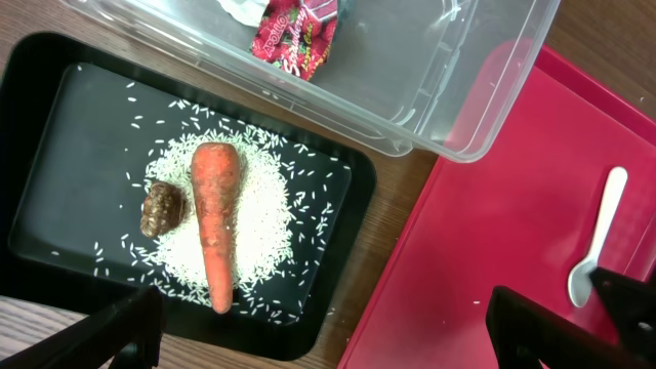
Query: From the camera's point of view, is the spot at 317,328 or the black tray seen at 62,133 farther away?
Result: Out of the black tray seen at 62,133 and the spot at 317,328, the one further from the camera is the spot at 317,328.
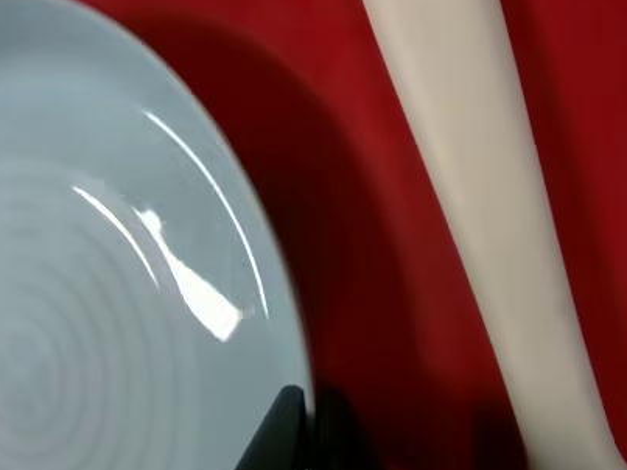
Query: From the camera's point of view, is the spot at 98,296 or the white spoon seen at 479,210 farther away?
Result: Out of the white spoon seen at 479,210 and the spot at 98,296, the one further from the camera is the spot at 98,296.
